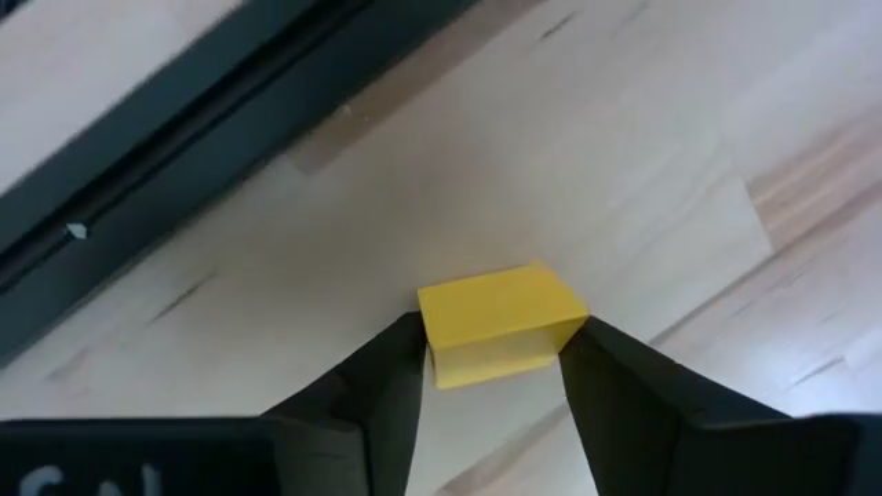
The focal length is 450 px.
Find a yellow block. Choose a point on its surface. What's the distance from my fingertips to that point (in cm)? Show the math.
Where the fingertips would meet: pixel (486, 330), depth: about 11.0 cm
Yellow block: pixel (498, 321), depth: about 8.9 cm
Forward = object depth - fingertip depth = 8.9 - 11.0 = -2.1 cm
Right of the fingertips: about 0.0 cm
Down from the fingertips: about -0.5 cm
Straight-line distance = sqrt(forward^2 + right^2 + down^2) = sqrt((-2.1)^2 + 0.0^2 + (-0.5)^2) = 2.2 cm
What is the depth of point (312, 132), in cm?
8.6
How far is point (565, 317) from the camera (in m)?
0.088
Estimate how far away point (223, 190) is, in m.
0.081
